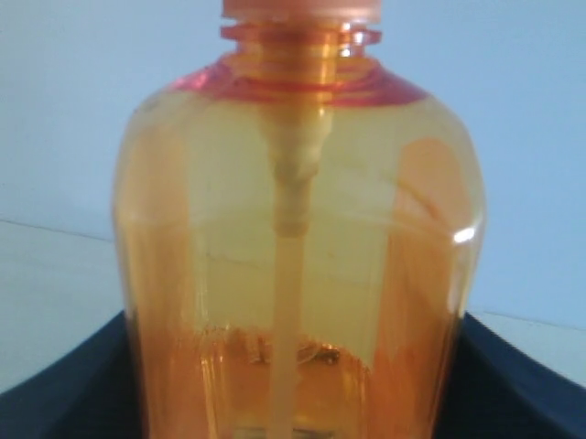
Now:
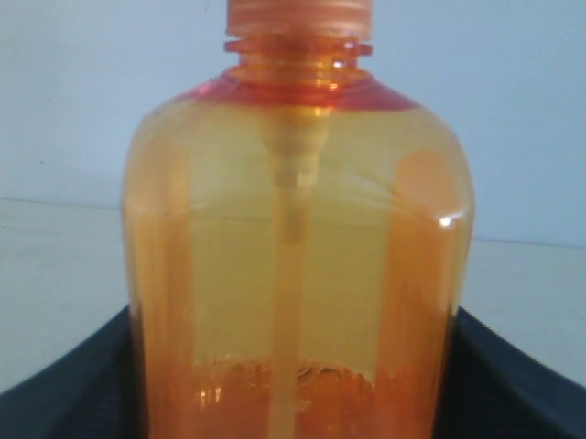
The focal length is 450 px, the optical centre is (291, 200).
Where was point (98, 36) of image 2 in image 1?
[74, 97]
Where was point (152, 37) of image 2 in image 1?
[126, 106]
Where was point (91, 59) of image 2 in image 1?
[65, 115]
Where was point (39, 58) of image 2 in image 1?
[14, 107]
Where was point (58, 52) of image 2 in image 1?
[33, 105]
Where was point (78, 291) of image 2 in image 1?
[37, 340]
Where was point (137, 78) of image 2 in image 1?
[109, 137]
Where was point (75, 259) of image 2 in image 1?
[35, 301]
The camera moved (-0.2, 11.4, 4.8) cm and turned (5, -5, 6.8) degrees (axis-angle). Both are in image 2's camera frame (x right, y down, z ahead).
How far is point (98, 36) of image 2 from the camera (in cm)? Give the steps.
Match in image 1: (74, 97)
Lens distortion: small
Without the rotation = (74, 97) rotated by (-5, 5, -6.8) degrees = (115, 163)
Disparity in y = 163 − 36 = 127 px
Pixels from centre = 163 − 200 = -37 px
Depth = (focal length × move down − pixels from centre × move ahead) ÷ disparity = (450 × 11.4 − (-37) × 4.8) ÷ 127 = (5130 − (-177.6)) ÷ 127 = 5307.6 ÷ 127 = 41.8 cm
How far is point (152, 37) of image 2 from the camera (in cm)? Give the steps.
Match in image 1: (126, 106)
Lens distortion: small
Without the rotation = (126, 106) rotated by (-5, 5, -6.8) degrees = (164, 165)
Disparity in y = 165 − 37 = 128 px
Pixels from centre = 165 − 200 = -35 px
Depth = (focal length × move down − pixels from centre × move ahead) ÷ disparity = (450 × 11.4 − (-35) × 4.8) ÷ 128 = (5130 − (-168)) ÷ 128 = 5298 ÷ 128 = 41.4 cm
